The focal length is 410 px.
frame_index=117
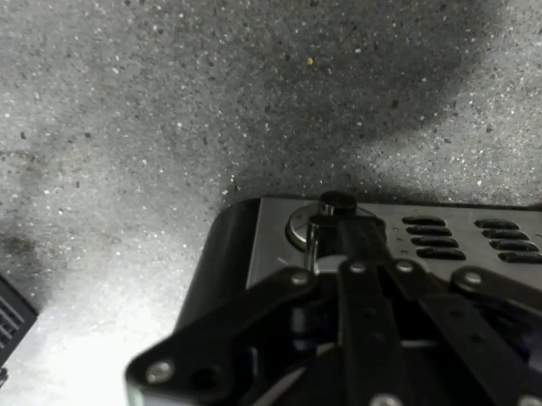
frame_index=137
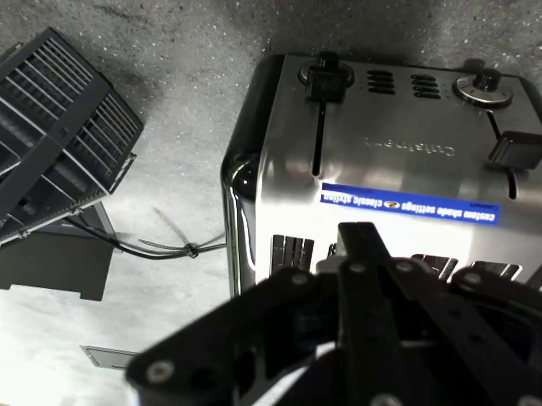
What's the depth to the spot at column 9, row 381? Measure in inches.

About 54.8in.

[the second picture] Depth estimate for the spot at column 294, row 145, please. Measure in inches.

About 12.3in.

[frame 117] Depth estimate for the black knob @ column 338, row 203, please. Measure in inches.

About 7.9in.

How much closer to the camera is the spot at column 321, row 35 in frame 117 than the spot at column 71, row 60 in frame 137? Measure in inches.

9.1in.

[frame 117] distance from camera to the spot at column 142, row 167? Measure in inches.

About 9.7in.

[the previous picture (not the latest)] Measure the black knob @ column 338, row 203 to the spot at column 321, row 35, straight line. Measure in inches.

About 3.3in.

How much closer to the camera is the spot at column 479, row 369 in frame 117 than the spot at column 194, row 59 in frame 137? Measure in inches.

13.9in.

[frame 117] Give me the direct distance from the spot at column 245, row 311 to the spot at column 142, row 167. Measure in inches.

About 6.5in.

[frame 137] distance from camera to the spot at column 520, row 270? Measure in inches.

About 12.4in.

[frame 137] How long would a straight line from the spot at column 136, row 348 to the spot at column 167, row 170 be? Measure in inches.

About 25.4in.

